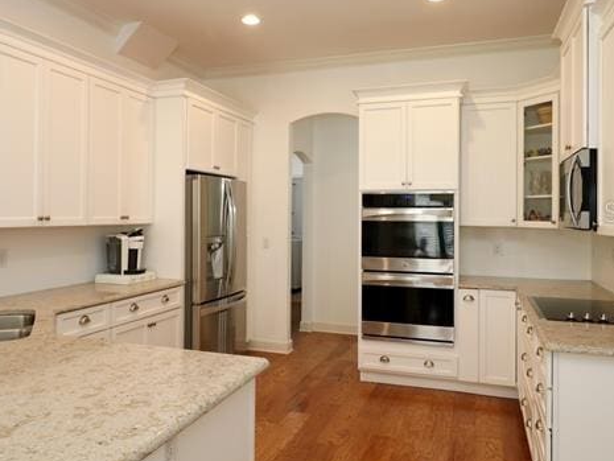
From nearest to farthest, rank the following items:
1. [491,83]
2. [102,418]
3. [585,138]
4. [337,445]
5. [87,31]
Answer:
[102,418]
[585,138]
[337,445]
[87,31]
[491,83]

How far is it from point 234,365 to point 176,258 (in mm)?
2366

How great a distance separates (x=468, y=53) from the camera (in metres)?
4.27

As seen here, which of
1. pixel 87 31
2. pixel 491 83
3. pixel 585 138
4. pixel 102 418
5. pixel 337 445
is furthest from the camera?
pixel 491 83

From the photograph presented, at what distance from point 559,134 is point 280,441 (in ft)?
9.50

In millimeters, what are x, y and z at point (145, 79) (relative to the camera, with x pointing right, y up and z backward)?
(-1289, 1205, -3759)

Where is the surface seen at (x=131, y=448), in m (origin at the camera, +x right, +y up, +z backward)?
(-0.38, -0.47, -1.05)

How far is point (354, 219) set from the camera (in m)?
5.81

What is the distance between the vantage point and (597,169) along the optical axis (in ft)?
7.78

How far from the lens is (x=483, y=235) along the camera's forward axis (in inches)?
168

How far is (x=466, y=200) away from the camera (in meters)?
3.99

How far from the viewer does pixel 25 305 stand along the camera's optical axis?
2748mm

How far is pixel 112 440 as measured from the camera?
108 cm

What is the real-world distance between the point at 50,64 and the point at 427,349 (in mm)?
3387

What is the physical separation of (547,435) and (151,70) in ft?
13.2

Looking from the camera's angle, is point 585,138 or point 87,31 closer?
point 585,138

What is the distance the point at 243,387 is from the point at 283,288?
3.32 metres

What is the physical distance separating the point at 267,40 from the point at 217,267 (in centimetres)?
205

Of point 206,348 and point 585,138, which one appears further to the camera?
point 206,348

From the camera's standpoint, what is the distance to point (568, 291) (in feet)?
11.4

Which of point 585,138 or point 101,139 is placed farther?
point 101,139

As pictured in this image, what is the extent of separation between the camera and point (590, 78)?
7.78 feet

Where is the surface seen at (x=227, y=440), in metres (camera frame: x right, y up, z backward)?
(-0.25, -0.67, -1.54)
